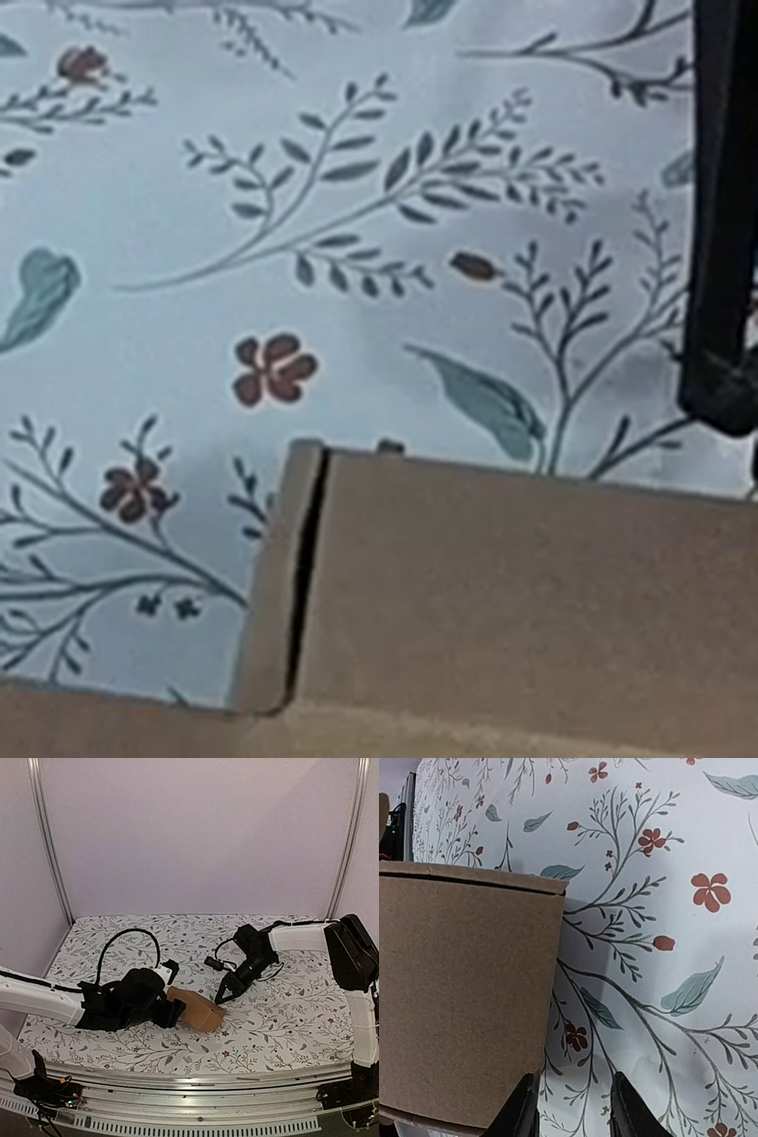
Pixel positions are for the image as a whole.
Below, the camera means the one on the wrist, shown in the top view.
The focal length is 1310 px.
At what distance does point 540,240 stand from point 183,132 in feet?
0.26

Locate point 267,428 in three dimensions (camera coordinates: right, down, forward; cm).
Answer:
(-2.1, 0.9, 24.2)

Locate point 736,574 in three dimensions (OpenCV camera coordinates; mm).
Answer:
(43, 23, 152)

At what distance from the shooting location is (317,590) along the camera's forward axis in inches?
4.94

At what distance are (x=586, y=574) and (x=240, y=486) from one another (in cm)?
10.5

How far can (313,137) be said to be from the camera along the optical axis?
28.3cm

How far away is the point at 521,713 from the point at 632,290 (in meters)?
0.18

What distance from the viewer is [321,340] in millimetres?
254

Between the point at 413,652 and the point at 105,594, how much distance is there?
122 millimetres

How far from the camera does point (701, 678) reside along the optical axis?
114 millimetres

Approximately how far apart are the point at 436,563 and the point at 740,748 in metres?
0.05

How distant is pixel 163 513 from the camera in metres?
0.23

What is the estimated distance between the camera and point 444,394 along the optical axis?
0.820ft

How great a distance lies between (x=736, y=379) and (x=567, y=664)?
118 millimetres

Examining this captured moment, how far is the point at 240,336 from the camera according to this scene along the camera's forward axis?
0.25 m

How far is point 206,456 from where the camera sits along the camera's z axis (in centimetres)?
23.8

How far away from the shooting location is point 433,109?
0.29 m

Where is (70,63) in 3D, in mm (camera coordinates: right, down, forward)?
(-70, -73, 289)
